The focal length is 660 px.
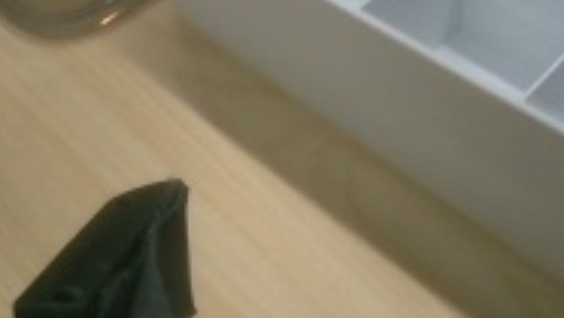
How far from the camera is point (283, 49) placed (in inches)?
9.21

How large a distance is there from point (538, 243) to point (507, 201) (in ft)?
0.06

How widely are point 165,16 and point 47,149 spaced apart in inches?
3.20

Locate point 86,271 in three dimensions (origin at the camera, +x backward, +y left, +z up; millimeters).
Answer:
(-75, 22, -13)

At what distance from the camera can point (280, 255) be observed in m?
0.23

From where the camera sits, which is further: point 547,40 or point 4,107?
point 4,107

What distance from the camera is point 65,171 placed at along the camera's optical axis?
0.26m

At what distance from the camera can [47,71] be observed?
0.29m

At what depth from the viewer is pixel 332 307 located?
0.21 metres

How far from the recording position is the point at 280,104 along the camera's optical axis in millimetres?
266

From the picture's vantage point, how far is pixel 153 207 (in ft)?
0.30

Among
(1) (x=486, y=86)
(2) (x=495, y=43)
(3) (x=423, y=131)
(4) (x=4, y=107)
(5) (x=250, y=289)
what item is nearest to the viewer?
(1) (x=486, y=86)

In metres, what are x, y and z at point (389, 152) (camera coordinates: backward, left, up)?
(-0.232, -0.038, 0.002)

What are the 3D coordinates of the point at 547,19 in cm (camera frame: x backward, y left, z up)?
(-23.1, -9.5, 5.0)

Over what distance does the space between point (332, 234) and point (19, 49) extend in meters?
0.17

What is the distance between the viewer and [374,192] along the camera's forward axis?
9.32 inches

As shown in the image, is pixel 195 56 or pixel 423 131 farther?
pixel 195 56

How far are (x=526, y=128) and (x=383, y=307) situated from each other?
0.08m

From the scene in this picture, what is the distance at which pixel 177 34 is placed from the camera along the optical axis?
29.7cm

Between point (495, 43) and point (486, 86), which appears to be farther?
point (495, 43)

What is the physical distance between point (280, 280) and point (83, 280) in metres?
0.15

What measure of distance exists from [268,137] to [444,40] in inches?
3.22

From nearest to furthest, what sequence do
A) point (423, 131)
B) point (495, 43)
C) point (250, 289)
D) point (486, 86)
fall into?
1. point (486, 86)
2. point (423, 131)
3. point (250, 289)
4. point (495, 43)
